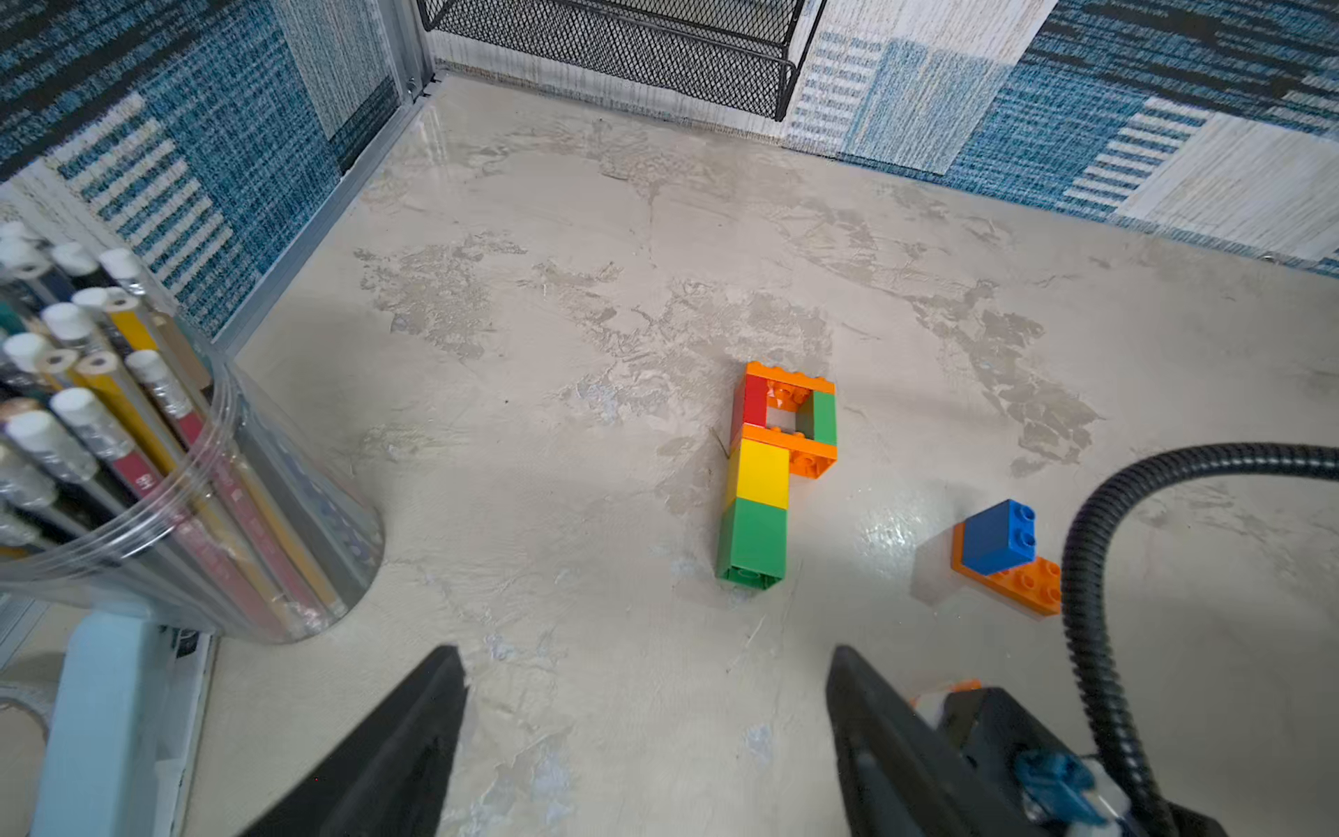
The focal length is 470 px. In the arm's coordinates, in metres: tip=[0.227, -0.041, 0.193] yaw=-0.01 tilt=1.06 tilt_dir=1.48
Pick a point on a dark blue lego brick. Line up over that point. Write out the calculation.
Dark blue lego brick: at (997, 533)
Going straight down, the gripper lands at: (597, 711)
Gap right in the picture ≈ 0.232 m
Gap up in the picture ≈ 0.085 m
Picture right, in the arm's axes = (cos(yaw), sin(yaw)) = (cos(-0.01), sin(-0.01)) = (1.000, -0.010)
Picture up, in the arm's axes = (-sin(yaw), cos(yaw)) = (0.010, 1.000)
Move = gap right × picture right + gap up × picture up = 0.232 × (1.000, -0.010) + 0.085 × (0.010, 1.000) = (0.233, 0.083) m
Target = tip + move = (0.227, -0.041) + (0.233, 0.083) = (0.460, 0.042) m
Distance to move = √(0.233² + 0.083²) = 0.247 m
Lined up before the move (within 0.02 m)? 0.247 ≥ 0.02, so no
